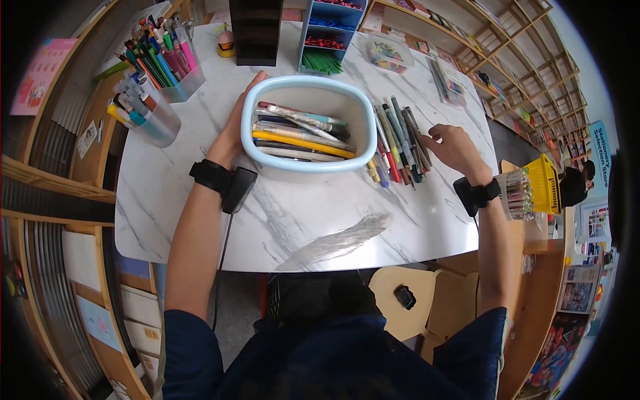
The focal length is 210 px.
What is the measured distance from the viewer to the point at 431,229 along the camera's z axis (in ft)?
1.222

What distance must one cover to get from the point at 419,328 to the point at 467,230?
52.4 centimetres

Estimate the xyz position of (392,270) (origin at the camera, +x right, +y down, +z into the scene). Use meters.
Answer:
(0.276, 0.238, 0.650)

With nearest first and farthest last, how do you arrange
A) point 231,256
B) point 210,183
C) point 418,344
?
point 210,183, point 231,256, point 418,344

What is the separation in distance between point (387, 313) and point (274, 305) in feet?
1.425

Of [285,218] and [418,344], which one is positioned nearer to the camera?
[285,218]

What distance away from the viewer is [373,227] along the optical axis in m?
0.350

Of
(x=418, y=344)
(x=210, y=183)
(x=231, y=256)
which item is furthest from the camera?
(x=418, y=344)

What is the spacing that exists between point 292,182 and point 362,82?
0.274 meters

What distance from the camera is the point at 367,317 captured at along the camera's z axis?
40.0 centimetres

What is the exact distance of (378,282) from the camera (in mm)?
640

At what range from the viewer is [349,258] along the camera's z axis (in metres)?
0.337

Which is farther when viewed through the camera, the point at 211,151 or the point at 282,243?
the point at 282,243

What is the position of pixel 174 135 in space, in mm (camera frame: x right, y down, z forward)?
(-247, -119, 292)

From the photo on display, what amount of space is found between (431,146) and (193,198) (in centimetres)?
40.5

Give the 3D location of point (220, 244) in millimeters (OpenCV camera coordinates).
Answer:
(-142, 65, 289)

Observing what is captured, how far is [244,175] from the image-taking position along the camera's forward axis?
0.280 m

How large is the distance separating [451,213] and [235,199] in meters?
0.437

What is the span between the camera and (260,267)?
1.020 ft

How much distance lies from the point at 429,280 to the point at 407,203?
509mm

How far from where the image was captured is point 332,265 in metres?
0.330

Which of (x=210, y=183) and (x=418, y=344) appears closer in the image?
(x=210, y=183)

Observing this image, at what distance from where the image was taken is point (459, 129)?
0.278m
